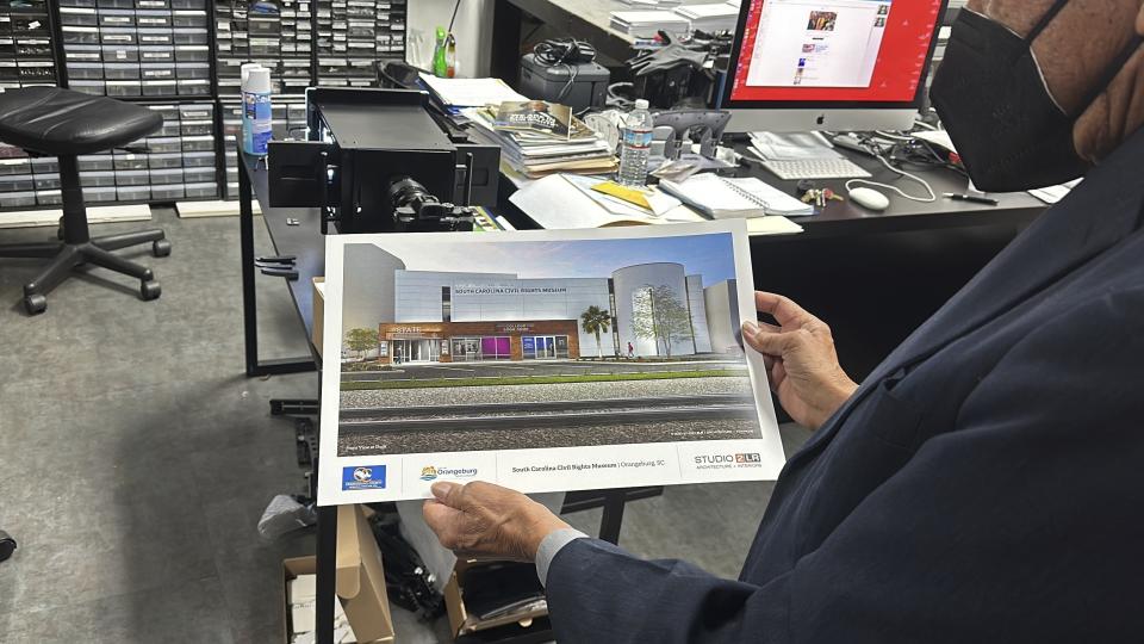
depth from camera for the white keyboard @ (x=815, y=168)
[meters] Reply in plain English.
The depth is 3.05 m.

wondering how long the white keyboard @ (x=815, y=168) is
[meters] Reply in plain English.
Somewhere around 0.27 m.

